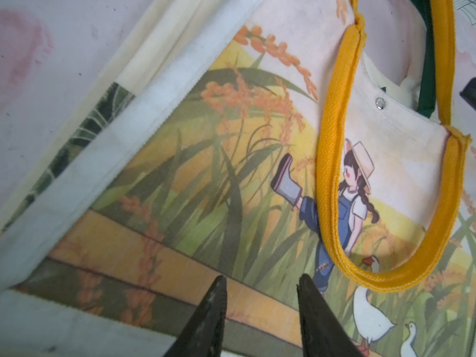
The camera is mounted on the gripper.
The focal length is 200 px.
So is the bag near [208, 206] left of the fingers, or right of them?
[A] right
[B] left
[B] left
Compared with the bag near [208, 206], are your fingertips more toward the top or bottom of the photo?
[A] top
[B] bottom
[B] bottom
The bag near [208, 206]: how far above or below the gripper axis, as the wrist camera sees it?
Up 1.9 centimeters
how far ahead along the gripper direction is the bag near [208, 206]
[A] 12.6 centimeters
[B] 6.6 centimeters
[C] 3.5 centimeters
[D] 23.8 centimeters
[C] 3.5 centimeters
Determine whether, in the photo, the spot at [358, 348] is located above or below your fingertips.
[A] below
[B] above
[A] below
